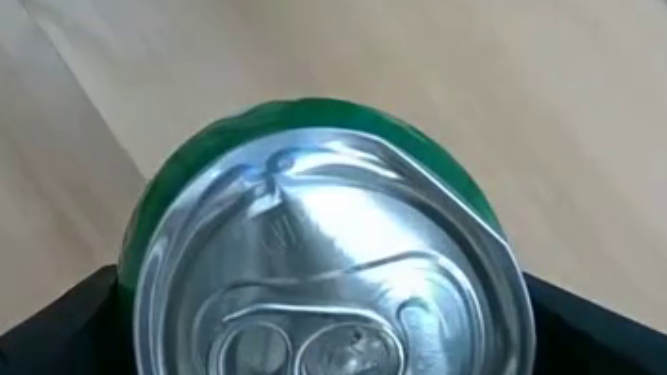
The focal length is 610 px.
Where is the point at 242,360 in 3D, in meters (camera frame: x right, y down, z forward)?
(-0.013, 0.024, 0.083)

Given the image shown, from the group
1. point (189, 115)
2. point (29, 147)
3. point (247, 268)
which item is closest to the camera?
point (247, 268)

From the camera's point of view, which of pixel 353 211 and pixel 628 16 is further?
pixel 628 16

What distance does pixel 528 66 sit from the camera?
9.26 inches

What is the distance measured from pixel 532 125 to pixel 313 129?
0.17 m

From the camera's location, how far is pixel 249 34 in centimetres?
23.2

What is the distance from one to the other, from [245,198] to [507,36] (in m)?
0.18

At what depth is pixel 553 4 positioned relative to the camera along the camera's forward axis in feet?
0.78

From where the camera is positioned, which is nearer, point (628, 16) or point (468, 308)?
point (468, 308)

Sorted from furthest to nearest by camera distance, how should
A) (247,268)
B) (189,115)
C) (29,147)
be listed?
(29,147)
(189,115)
(247,268)

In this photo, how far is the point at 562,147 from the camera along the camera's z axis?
0.23 m

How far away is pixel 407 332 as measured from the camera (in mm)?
85

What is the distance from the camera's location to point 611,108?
23.5 centimetres

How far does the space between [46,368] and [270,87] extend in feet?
0.57

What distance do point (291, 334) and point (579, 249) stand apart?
0.573 ft

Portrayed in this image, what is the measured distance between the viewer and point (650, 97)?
0.774 ft

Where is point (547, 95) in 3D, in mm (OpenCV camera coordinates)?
(78, -34, 235)

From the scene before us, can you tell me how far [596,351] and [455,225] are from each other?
0.02 m

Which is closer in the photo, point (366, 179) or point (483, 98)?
point (366, 179)

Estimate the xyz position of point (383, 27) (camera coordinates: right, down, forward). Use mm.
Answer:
(18, -61, 234)

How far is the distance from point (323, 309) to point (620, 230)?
0.18m

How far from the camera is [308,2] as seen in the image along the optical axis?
234 mm

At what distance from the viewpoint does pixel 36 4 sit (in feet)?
0.76
